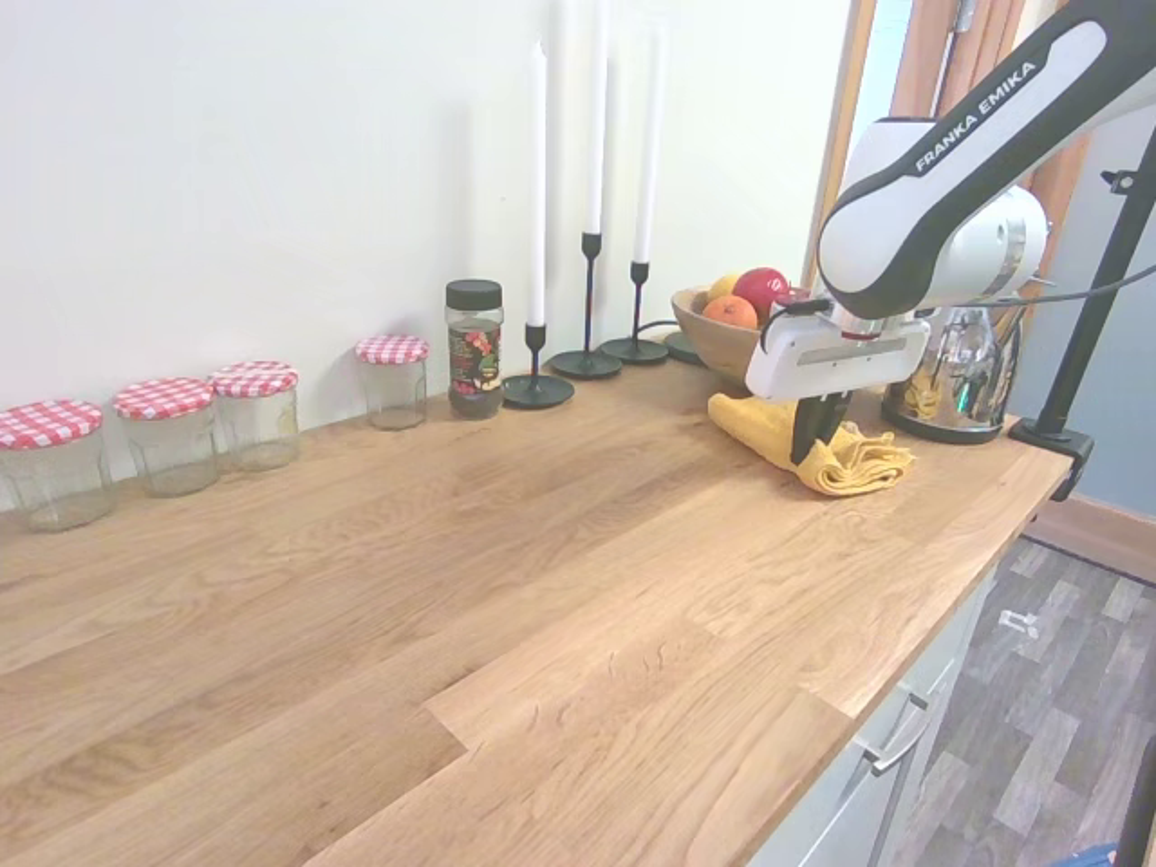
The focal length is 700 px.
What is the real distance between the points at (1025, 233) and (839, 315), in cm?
15.9
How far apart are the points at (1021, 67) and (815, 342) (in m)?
0.28
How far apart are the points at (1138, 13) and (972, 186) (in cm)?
10.6
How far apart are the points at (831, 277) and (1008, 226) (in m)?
0.13
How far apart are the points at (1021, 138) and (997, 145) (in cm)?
1.4
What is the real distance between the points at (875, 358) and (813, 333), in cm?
9.8
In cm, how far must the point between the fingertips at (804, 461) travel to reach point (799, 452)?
1.6
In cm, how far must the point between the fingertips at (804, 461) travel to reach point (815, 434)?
4.7
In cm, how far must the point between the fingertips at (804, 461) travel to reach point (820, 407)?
8.0
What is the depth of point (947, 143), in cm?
44.2
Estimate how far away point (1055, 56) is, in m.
0.39
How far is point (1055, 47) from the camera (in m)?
0.39
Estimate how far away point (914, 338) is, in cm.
70.5
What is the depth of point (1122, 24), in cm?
36.3
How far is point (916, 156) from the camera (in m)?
0.46
